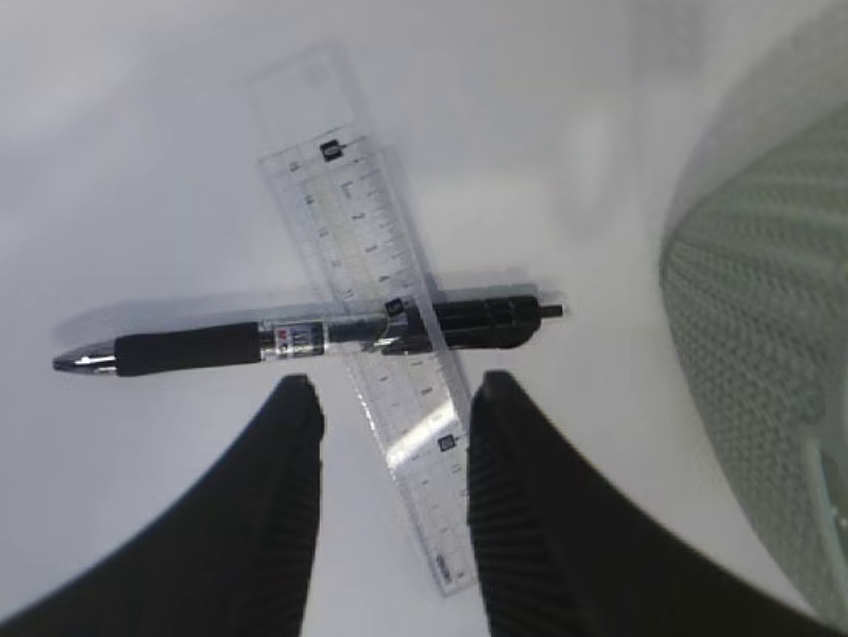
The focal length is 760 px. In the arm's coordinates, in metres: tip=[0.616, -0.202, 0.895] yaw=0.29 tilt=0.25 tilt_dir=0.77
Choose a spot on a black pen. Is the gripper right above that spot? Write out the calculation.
Black pen: pixel (507, 320)
Where the gripper would land: (309, 228)
Error right in the image: about 0.060 m
Error up in the image: about -0.034 m
Image right, in the arm's axes = (cos(yaw), sin(yaw)) = (cos(0.29), sin(0.29)) = (0.958, 0.286)
Image up, in the arm's axes = (-sin(yaw), cos(yaw)) = (-0.286, 0.958)
Move = error right * image right + error up * image up = 0.060 * (0.958, 0.286) + (-0.034) * (-0.286, 0.958) = (0.067, -0.015) m
Target = tip + move = (0.616, -0.202) + (0.067, -0.015) = (0.683, -0.217) m
Distance to move = sqrt(0.067^2 + (-0.015)^2) = 0.069 m
Lined up (within 0.02 m)? 0.069 >= 0.02, so no
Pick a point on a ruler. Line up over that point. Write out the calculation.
Ruler: pixel (328, 180)
Where the gripper would land: (309, 228)
Error right in the image: about 0.006 m
Error up in the image: about 0.014 m
Image right, in the arm's axes = (cos(yaw), sin(yaw)) = (cos(0.29), sin(0.29)) = (0.958, 0.286)
Image up, in the arm's axes = (-sin(yaw), cos(yaw)) = (-0.286, 0.958)
Move = error right * image right + error up * image up = 0.006 * (0.958, 0.286) + 0.014 * (-0.286, 0.958) = (0.002, 0.015) m
Target = tip + move = (0.616, -0.202) + (0.002, 0.015) = (0.618, -0.187) m
Distance to move = sqrt(0.002^2 + 0.015^2) = 0.015 m
Lined up before moving (within 0.02 m)? 0.015 < 0.02, so yes
